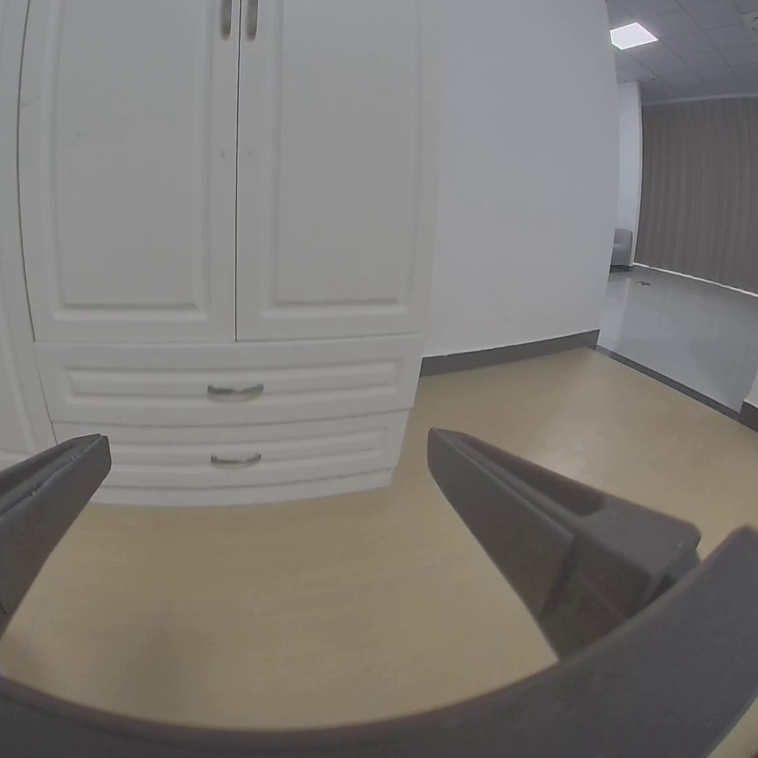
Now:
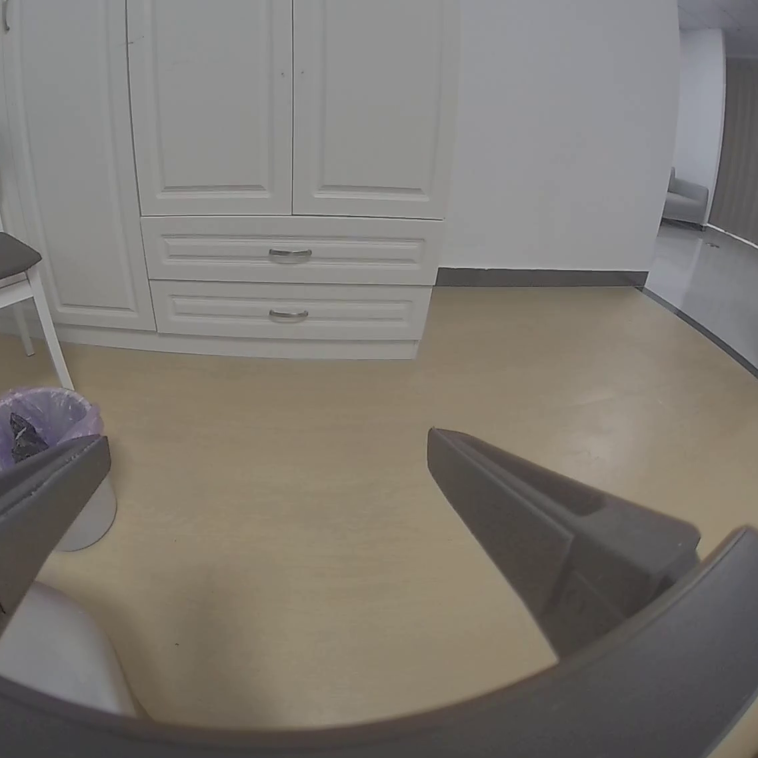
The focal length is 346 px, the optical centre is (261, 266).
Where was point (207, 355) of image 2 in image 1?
[134, 506]
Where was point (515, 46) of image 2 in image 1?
[467, 120]
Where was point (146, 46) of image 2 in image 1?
[43, 111]
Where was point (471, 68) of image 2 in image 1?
[424, 144]
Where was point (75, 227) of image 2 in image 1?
out of view
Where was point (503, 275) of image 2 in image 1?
[462, 359]
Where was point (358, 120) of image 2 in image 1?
[320, 217]
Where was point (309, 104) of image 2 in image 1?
[258, 196]
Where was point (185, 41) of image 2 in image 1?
[94, 106]
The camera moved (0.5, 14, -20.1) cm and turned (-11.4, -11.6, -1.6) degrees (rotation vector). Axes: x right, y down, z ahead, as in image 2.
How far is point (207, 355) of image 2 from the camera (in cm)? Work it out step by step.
Same point in image 1: (134, 506)
Lens distortion: too large to triangulate
Depth ≈ 105.6 cm
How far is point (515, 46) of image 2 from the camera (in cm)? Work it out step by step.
Same point in image 1: (467, 120)
Lens distortion: too large to triangulate
Depth ≈ 105.1 cm
